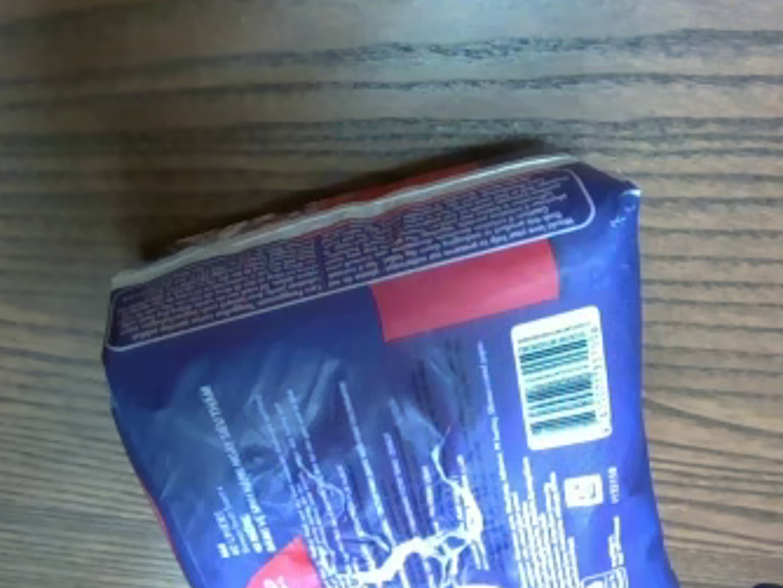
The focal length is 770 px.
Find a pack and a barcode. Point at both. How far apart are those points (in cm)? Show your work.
Pack: at (371, 354), depth ≈ 16.0 cm
Barcode: at (559, 343), depth ≈ 16.0 cm
Offset in the image plane ≈ 3.9 cm
Depth offset = 16.0 - 16.0 = 0.0 cm
Distance = √(offset in the image plane² + depth offset²) = √(3.9² + 0.0²) = 3.9 cm
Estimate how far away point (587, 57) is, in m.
0.19
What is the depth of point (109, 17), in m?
0.18
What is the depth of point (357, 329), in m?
0.16
